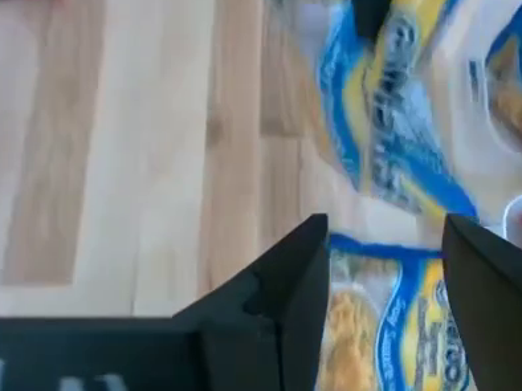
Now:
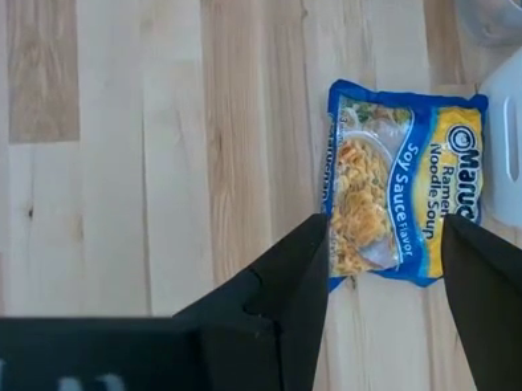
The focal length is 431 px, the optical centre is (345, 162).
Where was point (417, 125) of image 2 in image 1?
[405, 279]
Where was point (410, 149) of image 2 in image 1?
[398, 303]
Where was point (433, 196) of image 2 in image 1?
[422, 354]
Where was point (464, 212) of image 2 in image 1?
[452, 372]
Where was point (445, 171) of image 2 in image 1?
[433, 327]
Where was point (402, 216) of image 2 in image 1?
[389, 375]
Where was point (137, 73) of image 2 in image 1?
[137, 217]
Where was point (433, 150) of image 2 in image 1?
[421, 304]
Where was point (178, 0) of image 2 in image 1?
[184, 149]
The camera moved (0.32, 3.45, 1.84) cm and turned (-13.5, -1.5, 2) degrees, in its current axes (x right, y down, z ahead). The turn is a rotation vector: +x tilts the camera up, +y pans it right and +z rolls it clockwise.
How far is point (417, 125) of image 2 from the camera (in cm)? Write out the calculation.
Match in image 1: (405, 279)
Lens distortion: small
Corrected for the turn = (405, 279) rotated by (13.5, 1.5, -2) degrees = (417, 173)
Parallax in y = 173 - 125 = 48 px
Pixels from centre = 173 - 162 = 11 px
Depth = (focal length * move down - pixels from centre * move ahead) / parallax = (431 * 3.45 - 11 * 1.84) / 48 = (1486.95 - 20.24) / 48 = 1466.71 / 48 = 30.6 cm
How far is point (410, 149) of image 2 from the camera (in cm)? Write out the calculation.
Match in image 1: (398, 303)
Lens distortion: small
Corrected for the turn = (398, 303) rotated by (13.5, 1.5, -2) degrees = (410, 195)
Parallax in y = 195 - 149 = 46 px
Pixels from centre = 195 - 162 = 33 px
Depth = (focal length * move down - pixels from centre * move ahead) / parallax = (431 * 3.45 - 33 * 1.84) / 46 = (1486.95 - 60.72) / 46 = 1426.23 / 46 = 31.0 cm
